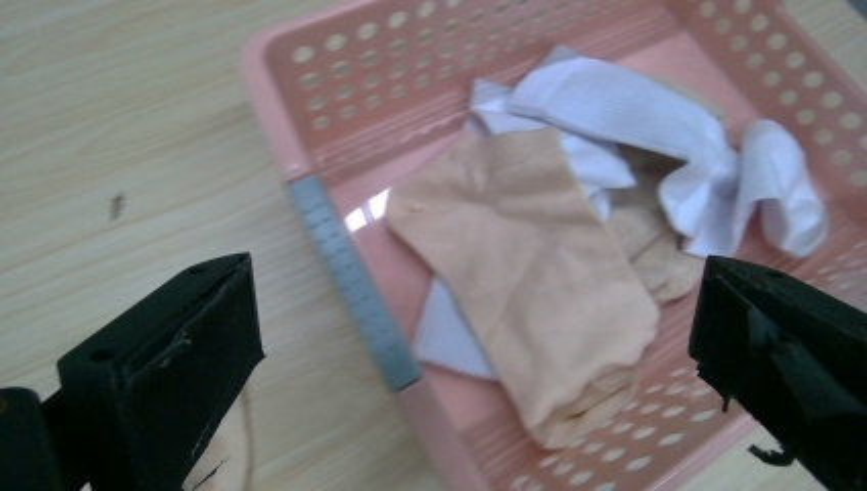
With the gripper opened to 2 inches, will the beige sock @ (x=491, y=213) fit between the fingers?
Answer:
no
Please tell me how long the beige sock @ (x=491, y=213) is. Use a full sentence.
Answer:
A ruler laid along the beige sock @ (x=491, y=213) would read about 5.8 inches.
